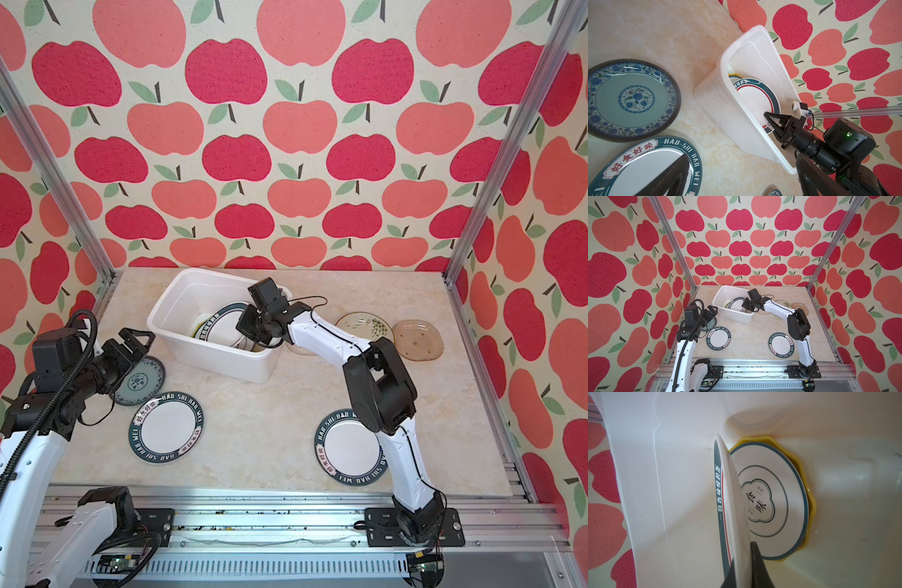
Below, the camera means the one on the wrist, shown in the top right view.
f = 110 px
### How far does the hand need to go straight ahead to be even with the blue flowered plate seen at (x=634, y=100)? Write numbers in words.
fourteen centimetres

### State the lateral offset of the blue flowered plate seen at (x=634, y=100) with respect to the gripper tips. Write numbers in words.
left twenty-two centimetres

